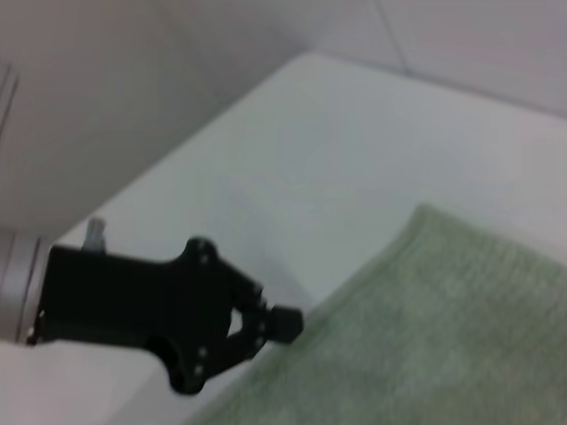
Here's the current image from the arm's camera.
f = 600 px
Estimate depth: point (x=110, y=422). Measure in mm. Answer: 455
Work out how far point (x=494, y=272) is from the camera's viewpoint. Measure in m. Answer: 0.381
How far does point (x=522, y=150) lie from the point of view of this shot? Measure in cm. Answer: 45.3
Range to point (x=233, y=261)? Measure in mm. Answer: 526
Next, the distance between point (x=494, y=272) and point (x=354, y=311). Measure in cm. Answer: 9.6
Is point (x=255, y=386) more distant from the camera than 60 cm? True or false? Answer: false
